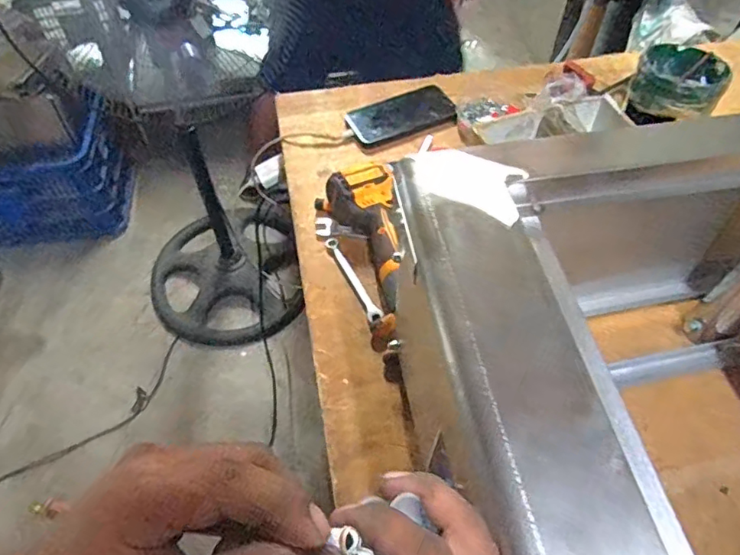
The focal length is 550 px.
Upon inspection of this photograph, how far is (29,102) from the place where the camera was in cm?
147.0

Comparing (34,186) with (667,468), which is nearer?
(667,468)

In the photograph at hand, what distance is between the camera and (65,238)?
5.617 ft

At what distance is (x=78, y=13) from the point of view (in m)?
1.73

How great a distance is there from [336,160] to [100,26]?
142.4 cm

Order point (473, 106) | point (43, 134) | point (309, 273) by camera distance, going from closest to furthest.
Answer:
point (309, 273) → point (473, 106) → point (43, 134)

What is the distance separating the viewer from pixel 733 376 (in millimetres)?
628

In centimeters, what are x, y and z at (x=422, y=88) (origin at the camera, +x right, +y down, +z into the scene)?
(8.5, -30.7, 88.9)

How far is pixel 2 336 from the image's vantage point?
156.8 centimetres

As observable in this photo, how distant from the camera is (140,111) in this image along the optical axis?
1677mm

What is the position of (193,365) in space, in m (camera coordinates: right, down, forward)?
(-0.494, 0.248, 1.552)

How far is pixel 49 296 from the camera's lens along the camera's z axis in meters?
1.63

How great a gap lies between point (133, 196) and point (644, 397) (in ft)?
5.31

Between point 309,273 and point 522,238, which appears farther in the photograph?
point 309,273

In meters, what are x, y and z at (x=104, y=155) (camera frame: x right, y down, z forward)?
(-0.798, -0.367, 1.668)

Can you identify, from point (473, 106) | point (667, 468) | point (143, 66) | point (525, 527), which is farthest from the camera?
point (143, 66)

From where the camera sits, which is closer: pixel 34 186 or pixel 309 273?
pixel 309 273

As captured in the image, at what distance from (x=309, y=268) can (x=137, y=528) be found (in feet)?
1.71

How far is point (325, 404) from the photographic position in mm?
602

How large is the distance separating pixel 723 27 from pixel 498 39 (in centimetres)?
126.4

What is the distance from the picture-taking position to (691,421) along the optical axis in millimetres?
572

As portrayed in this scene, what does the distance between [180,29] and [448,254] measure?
1.86m

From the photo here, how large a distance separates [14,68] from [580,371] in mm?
1638
